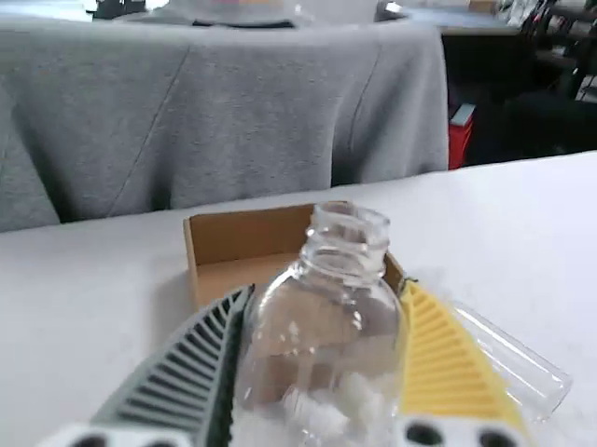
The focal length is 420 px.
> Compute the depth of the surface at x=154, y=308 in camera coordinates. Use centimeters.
39.0 centimeters
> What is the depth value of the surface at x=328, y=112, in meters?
0.474 meters
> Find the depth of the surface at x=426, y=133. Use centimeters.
56.0 centimeters
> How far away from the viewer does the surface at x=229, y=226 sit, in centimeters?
41.1 centimeters
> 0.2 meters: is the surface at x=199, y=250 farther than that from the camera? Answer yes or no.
yes
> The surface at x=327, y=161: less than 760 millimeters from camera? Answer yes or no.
yes
